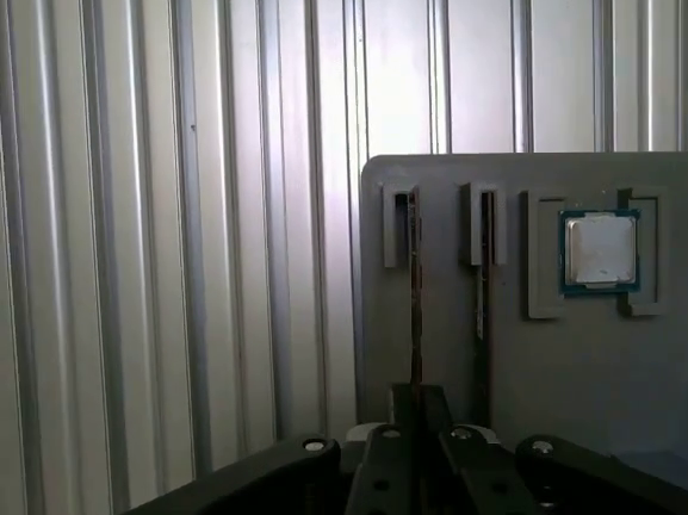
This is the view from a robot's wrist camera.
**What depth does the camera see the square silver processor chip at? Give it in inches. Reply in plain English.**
The square silver processor chip is at a depth of 8.1 inches.

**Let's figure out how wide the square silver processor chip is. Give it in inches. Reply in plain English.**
To grasp the square silver processor chip, the gripper must open about 1.3 inches.

